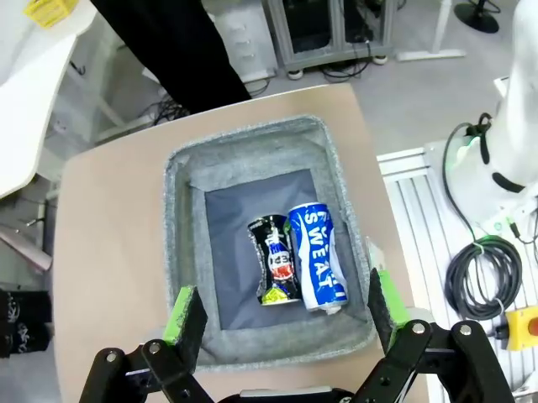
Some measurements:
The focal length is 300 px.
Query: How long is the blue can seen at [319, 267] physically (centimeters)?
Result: ~13.2 centimetres
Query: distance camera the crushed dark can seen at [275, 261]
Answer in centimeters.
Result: ~35.2 centimetres
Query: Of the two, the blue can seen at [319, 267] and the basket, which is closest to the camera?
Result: the blue can
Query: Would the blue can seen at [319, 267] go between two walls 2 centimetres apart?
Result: no
